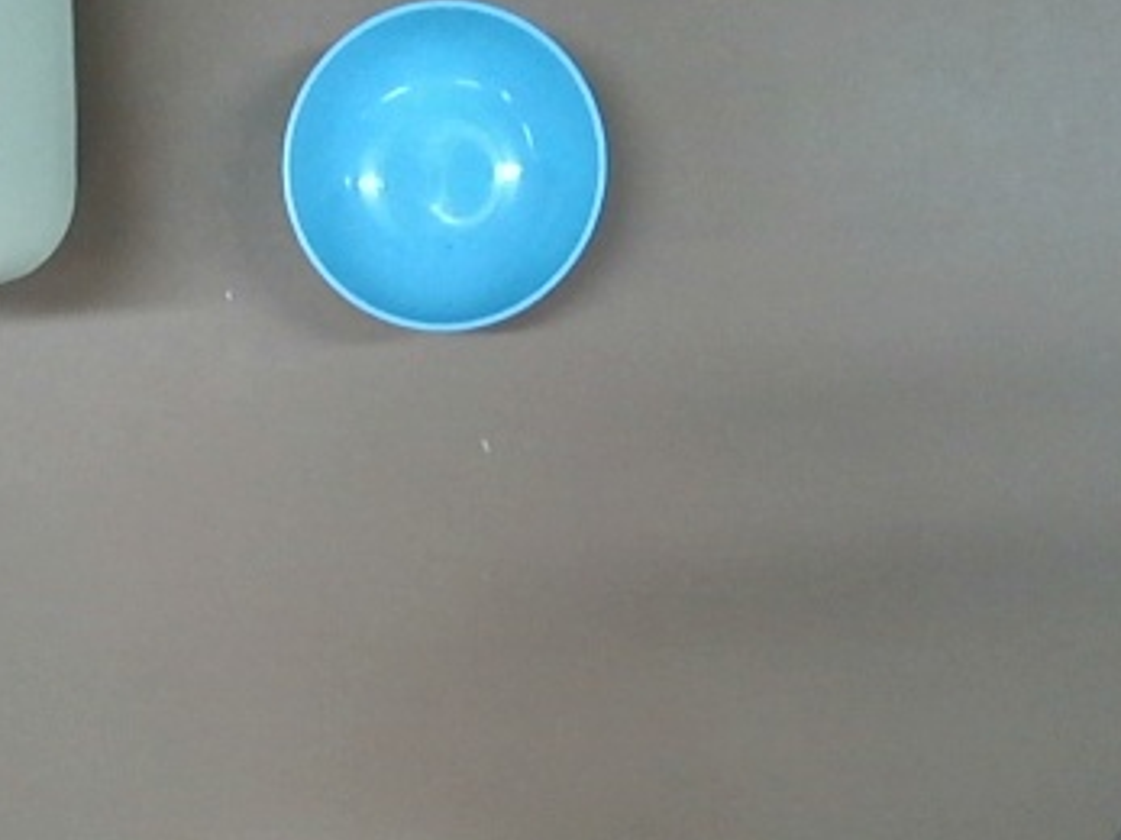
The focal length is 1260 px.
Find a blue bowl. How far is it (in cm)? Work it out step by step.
Pixel: (444, 150)
Edges: (445, 1), (445, 327)
Span in the image = 327 - 1 = 326 px
Real span ≈ 13.5 cm
Distance = focal length * real span / span in the image = 1260 * 13.5 / 326 = 52.2 cm
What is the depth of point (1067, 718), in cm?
60.7
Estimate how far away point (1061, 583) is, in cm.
59.5
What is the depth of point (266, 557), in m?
0.608
